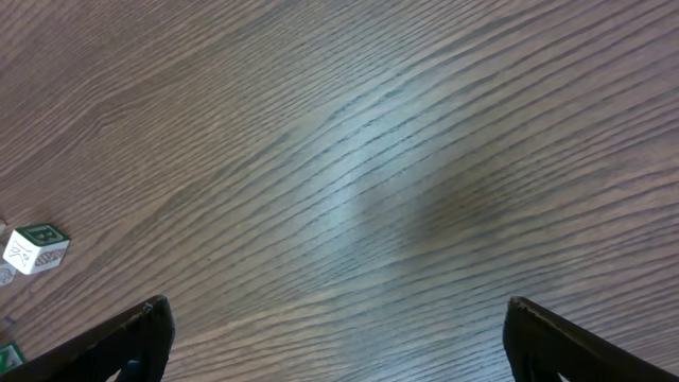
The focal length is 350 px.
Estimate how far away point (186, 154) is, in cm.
28.4
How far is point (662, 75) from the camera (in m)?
0.209
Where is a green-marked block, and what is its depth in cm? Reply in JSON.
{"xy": [35, 249], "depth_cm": 29.1}
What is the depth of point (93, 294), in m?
0.320
